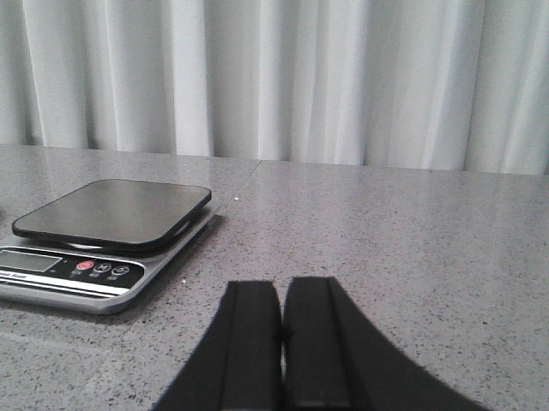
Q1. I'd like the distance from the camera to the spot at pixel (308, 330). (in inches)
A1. Approximately 3.4 in.

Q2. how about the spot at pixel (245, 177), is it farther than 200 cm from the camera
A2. nope

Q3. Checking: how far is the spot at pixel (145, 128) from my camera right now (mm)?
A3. Approximately 765 mm.

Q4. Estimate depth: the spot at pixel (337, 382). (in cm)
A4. About 7.1 cm.

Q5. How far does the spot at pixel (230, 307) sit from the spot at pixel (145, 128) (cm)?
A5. Around 72.1 cm.

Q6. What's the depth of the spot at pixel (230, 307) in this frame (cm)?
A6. I'd say 9.3 cm.

